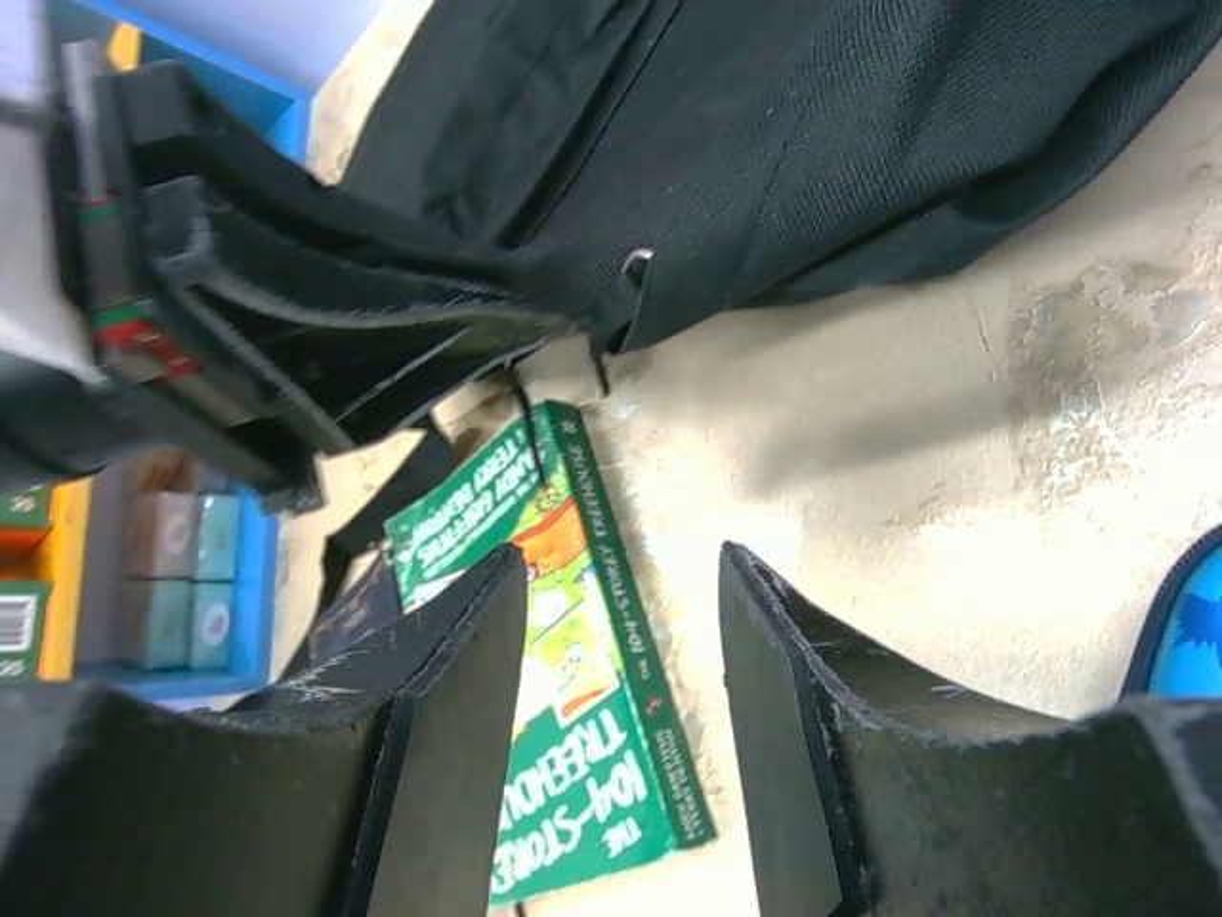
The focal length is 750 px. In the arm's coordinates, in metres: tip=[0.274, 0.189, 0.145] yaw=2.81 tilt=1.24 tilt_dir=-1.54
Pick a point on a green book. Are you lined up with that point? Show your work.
Green book: at (575, 747)
Going straight down, the gripper lands at: (919, 586)
Gap right in the image ~ -0.138 m
Gap up in the image ~ -0.059 m
Image right, in the arm's axes = (cos(yaw), sin(yaw)) = (cos(2.81), sin(2.81)) = (-0.946, 0.326)
Image up, in the arm's axes = (-sin(yaw), cos(yaw)) = (-0.326, -0.946)
Move = gap right * image right + gap up * image up = -0.138 * (-0.946, 0.326) + (-0.059) * (-0.326, -0.946) = (0.150, 0.011) m
New position = tip + move = (0.274, 0.189) + (0.150, 0.011) = (0.424, 0.200) m
Distance to move = sqrt(0.150**2 + 0.011**2) = 0.150 m
Lined up (within 0.02 m)? 0.150 >= 0.02, so no
